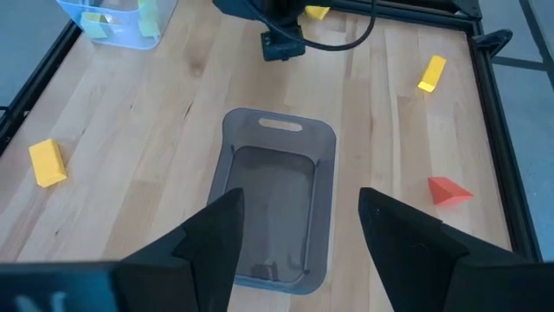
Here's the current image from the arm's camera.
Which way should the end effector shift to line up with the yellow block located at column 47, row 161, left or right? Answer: Left.
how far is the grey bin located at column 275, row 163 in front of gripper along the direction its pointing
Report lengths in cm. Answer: Around 28.4 centimetres.
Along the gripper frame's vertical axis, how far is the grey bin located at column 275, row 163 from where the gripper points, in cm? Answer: Down by 9.9 centimetres.
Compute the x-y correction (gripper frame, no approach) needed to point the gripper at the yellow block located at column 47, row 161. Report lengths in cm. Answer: Left by 32.4 centimetres, down by 8.4 centimetres.
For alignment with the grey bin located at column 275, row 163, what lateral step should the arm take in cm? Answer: Left by 1.4 centimetres.
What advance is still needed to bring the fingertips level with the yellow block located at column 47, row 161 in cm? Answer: Around 25.2 centimetres.
